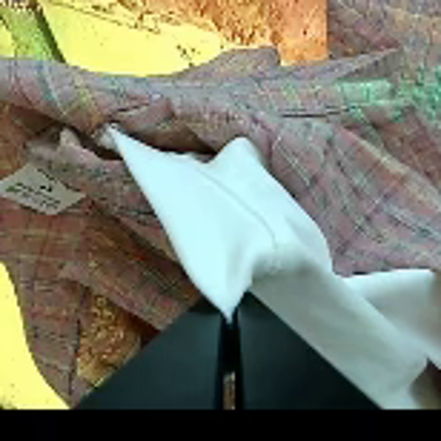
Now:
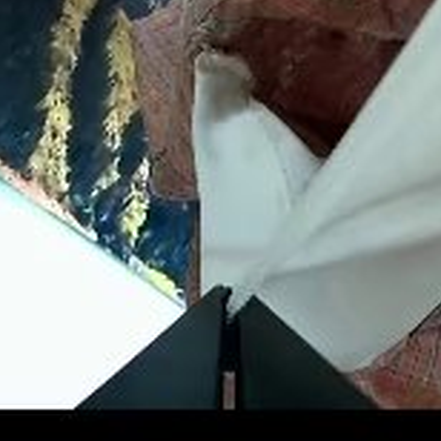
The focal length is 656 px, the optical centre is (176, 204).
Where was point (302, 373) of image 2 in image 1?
on the gripper
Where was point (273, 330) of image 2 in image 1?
on the gripper
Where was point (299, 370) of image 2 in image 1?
on the gripper
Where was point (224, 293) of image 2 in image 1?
on the gripper
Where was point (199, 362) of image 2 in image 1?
on the gripper
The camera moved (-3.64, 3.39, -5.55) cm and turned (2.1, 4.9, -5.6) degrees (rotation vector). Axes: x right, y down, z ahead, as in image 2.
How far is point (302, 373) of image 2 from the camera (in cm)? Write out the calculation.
Match in image 1: it moves with the camera, so can't triangulate
Estimated depth ~ 11.5 cm
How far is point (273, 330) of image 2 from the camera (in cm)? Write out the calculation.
Match in image 1: it moves with the camera, so can't triangulate
Estimated depth ~ 13.4 cm
